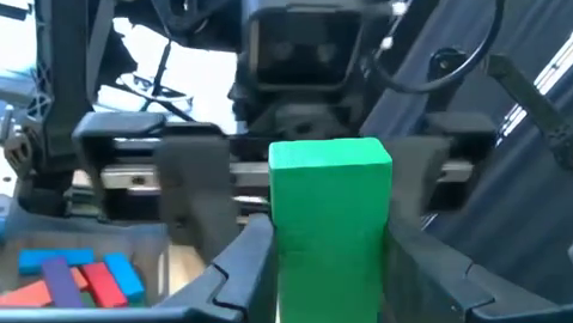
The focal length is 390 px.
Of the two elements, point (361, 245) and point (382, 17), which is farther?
point (382, 17)

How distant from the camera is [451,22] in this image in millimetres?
2024

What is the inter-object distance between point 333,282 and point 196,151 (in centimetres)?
7.7

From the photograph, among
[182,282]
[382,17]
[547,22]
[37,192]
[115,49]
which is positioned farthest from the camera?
[115,49]

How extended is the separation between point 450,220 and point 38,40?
2.049m

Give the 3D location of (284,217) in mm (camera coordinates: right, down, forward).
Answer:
(-1, 14, 97)

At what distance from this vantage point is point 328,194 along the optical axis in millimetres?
95

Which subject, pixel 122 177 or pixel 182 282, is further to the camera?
pixel 182 282

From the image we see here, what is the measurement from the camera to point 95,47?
156.4 centimetres

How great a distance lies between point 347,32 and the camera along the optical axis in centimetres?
15.9

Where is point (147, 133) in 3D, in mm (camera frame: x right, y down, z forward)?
(-56, -11, 156)

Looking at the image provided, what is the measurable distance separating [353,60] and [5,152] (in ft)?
1.504

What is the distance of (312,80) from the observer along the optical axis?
177 mm

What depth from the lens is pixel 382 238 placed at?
0.318ft

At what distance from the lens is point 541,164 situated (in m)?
1.710

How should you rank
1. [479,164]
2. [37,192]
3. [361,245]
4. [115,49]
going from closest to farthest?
[361,245]
[479,164]
[37,192]
[115,49]

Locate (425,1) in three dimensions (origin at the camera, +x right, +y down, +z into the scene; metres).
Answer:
(0.221, -0.255, 0.616)

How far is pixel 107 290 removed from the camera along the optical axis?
0.436 metres

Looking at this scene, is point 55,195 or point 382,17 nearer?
point 382,17

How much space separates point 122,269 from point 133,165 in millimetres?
352

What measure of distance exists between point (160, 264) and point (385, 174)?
424 mm

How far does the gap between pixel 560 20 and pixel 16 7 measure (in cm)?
253.4

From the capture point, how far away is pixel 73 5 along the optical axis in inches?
15.89
